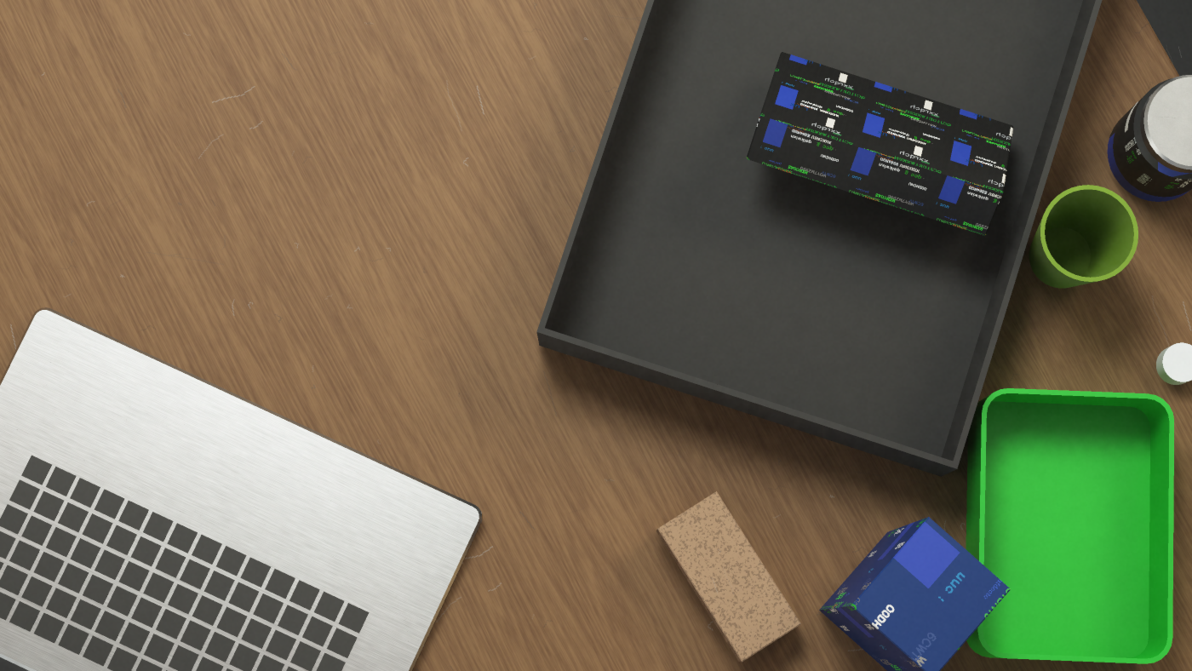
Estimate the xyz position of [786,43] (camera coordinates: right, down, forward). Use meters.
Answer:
(0.138, -0.212, 1.705)

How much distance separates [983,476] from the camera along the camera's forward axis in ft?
5.28

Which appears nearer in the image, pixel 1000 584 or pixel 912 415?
pixel 1000 584

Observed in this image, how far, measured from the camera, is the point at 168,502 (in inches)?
65.08

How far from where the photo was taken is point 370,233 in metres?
1.69

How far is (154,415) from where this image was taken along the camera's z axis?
5.449 feet

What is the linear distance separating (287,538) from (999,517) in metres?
0.50

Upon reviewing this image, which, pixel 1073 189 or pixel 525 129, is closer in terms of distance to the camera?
pixel 1073 189

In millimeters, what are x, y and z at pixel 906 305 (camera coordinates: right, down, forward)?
(222, -22, 1680)

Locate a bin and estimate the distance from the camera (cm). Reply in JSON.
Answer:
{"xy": [1074, 524], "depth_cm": 166.1}

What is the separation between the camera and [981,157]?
1.63 m

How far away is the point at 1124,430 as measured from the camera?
5.476 feet

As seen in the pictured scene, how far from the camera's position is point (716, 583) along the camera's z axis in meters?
1.62

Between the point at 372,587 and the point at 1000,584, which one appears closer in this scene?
the point at 1000,584

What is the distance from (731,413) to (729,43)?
269 mm

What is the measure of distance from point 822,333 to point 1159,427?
0.24m

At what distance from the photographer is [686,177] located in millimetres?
1692

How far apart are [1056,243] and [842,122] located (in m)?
0.19

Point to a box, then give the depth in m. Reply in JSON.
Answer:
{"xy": [914, 599], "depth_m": 1.449}
